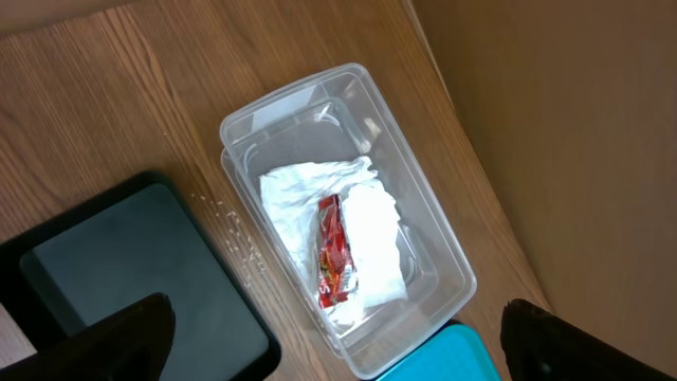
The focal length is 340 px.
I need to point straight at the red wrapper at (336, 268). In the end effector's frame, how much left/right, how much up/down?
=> left by 0.004 metres, down by 0.192 metres
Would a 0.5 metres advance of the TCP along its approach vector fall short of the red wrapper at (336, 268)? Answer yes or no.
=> no
